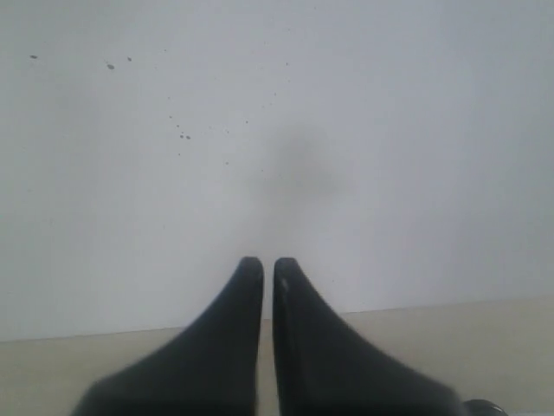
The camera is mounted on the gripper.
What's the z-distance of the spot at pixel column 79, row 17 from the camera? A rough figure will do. I'd estimate 56 centimetres.
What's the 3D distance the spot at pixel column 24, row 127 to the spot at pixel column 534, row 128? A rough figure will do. roughly 84 centimetres
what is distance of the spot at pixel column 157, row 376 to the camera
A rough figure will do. Depth: 6 centimetres.
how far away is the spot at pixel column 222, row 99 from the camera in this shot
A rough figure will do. 63 centimetres.
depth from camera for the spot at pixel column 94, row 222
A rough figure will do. Approximately 64 centimetres.
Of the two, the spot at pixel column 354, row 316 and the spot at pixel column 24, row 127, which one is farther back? The spot at pixel column 354, row 316 is farther.
